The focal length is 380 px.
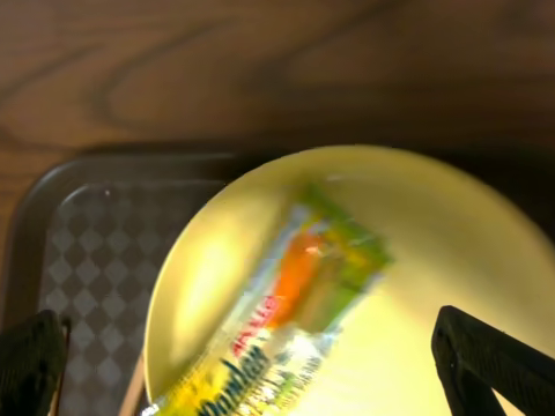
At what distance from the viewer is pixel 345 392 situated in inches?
6.82

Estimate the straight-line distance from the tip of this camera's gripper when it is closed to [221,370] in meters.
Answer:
0.09

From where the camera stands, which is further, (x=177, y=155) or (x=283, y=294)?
(x=177, y=155)

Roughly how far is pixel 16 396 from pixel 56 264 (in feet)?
0.47

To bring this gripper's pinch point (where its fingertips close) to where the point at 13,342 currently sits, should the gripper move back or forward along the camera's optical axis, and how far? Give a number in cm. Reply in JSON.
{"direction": "back", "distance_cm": 2.1}

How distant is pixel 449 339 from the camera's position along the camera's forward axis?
0.295ft

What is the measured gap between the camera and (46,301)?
7.79 inches

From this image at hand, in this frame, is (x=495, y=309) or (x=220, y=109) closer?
(x=495, y=309)

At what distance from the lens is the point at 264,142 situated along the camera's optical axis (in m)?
0.21

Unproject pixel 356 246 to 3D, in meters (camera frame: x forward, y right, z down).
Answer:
(0.178, 0.036, 0.018)

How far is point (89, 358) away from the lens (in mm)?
190

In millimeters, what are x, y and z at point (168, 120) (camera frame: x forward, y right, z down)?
(213, -64, -51)

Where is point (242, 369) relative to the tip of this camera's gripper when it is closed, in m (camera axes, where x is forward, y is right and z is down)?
(0.075, -0.007, 0.039)

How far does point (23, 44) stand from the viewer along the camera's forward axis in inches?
9.18

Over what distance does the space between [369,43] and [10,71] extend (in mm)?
228

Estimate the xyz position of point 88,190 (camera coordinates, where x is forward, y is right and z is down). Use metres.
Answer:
(0.207, -0.109, -0.010)

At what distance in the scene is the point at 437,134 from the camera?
198 mm

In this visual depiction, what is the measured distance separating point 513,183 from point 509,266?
1.77 inches

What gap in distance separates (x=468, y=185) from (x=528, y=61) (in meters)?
0.08

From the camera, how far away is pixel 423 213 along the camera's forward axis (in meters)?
0.18

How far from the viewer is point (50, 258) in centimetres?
20.2

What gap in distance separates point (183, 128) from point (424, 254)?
14.2 centimetres

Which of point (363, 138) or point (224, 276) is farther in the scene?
point (363, 138)

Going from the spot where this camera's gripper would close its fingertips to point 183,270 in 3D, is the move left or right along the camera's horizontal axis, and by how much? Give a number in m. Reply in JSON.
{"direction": "left", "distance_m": 0.036}
